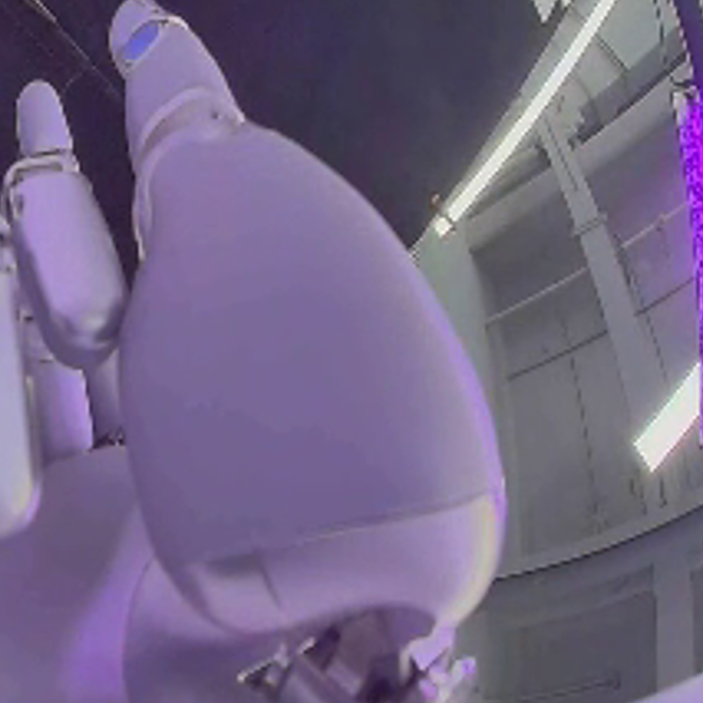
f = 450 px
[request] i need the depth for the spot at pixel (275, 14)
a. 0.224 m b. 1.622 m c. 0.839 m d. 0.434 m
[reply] c
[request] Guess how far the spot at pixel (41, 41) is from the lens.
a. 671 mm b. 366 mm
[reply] a
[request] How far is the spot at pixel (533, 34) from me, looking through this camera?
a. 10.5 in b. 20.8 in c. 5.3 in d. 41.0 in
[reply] d
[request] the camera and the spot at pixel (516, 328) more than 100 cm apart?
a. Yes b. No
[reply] a
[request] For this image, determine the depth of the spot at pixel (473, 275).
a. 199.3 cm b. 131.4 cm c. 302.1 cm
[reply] c
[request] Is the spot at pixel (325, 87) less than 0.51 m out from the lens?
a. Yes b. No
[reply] b
